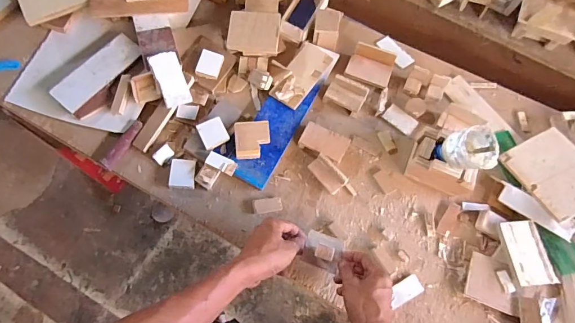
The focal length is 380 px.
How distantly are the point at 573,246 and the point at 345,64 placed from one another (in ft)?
1.588

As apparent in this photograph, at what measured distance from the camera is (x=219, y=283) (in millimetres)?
465

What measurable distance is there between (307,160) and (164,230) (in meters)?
0.873

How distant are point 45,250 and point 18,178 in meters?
0.314

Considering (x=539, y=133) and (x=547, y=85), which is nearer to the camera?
(x=539, y=133)

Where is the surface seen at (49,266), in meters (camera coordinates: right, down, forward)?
(-0.842, 0.371, 1.284)

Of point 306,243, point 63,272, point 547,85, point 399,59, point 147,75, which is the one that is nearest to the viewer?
point 306,243

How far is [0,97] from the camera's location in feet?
2.237

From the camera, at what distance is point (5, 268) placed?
1.271 m

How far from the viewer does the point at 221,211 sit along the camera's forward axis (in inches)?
26.07

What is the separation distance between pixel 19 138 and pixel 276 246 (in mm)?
1385

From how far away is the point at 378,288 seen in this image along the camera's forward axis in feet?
1.745

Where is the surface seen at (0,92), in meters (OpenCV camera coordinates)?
(-0.564, -0.136, 0.686)

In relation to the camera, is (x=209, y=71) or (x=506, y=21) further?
(x=506, y=21)

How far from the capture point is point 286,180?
2.266 feet

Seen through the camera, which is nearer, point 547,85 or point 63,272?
point 547,85

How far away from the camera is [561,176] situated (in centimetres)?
69.6

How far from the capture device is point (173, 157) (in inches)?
26.83

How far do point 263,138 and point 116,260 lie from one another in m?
0.957

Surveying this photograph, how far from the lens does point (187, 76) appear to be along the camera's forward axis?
27.60 inches

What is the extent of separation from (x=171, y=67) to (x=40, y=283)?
103.2 centimetres

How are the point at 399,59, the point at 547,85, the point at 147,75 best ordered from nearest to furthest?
the point at 147,75
the point at 399,59
the point at 547,85

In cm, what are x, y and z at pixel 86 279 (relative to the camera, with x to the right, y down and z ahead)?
(-71.2, 41.7, 130.1)
